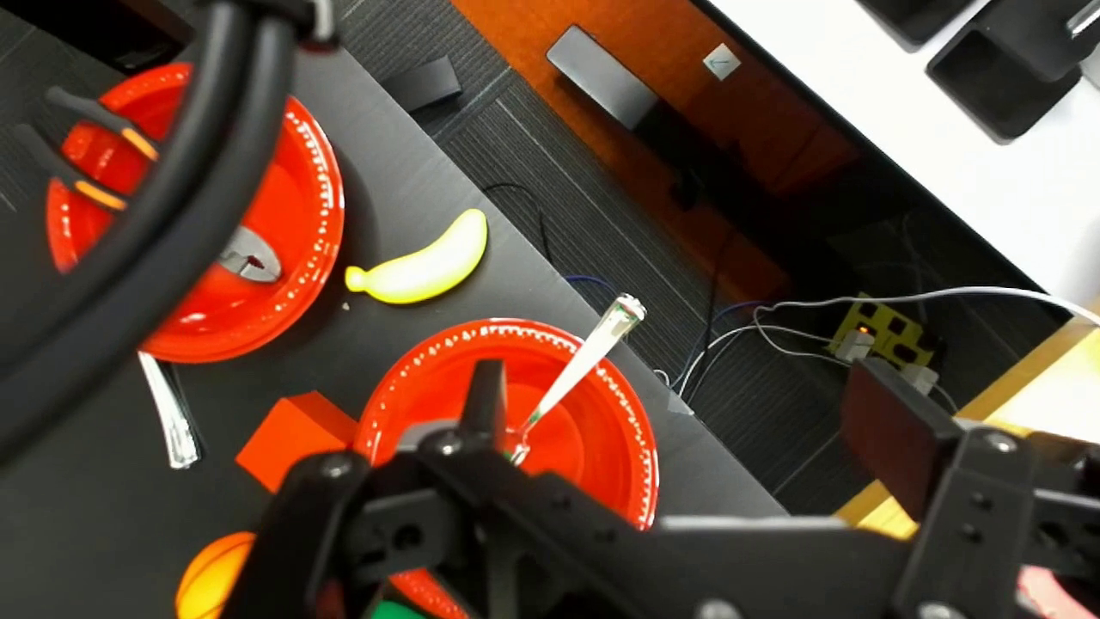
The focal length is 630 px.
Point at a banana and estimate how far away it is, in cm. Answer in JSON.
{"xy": [426, 266], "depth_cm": 39.5}
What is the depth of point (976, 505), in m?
0.09
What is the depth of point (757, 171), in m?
1.20
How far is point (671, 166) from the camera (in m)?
1.14
